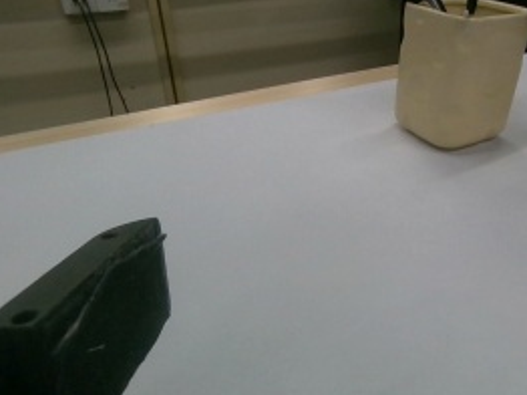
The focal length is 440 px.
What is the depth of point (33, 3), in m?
1.15
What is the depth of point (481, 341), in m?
0.21
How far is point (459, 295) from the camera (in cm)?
23.6
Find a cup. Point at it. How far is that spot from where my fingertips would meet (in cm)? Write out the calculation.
Where the fingertips would meet: pixel (363, 234), depth ≈ 11.4 cm
Cup: pixel (461, 71), depth ≈ 33.1 cm
Ahead = object depth - fingertip depth = 33.1 - 11.4 = 21.7 cm
Right of the fingertips ≈ 9.3 cm
Down from the fingertips ≈ -10.9 cm
Distance = √(ahead² + right² + down²) = √(21.7² + 9.3² + (-10.9)²) = 26.0 cm
